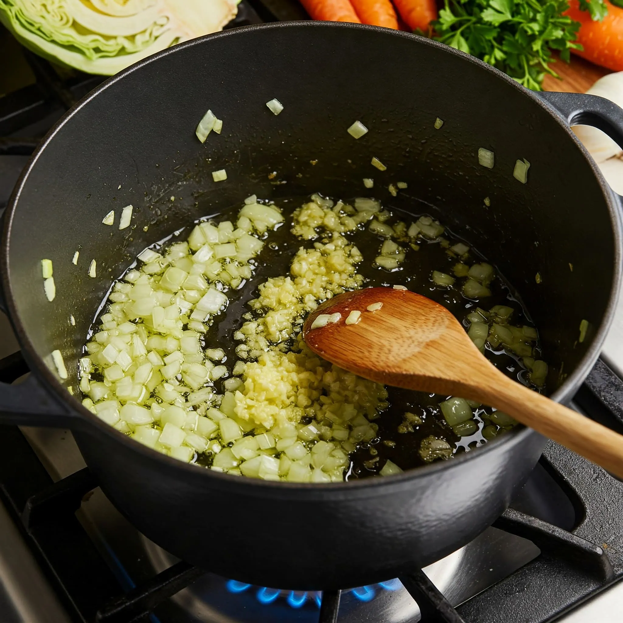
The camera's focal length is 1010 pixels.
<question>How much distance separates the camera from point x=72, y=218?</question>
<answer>424mm</answer>
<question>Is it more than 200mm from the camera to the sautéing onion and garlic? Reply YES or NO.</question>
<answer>YES</answer>
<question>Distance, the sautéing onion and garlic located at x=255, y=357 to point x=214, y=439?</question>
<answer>44mm</answer>
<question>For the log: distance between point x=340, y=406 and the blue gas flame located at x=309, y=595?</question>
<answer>77mm</answer>
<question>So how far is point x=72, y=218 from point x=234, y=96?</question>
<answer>92mm</answer>
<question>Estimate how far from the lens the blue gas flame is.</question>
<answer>380mm</answer>
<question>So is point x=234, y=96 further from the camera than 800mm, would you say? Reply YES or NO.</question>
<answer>NO</answer>
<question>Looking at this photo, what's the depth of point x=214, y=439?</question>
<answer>413mm</answer>
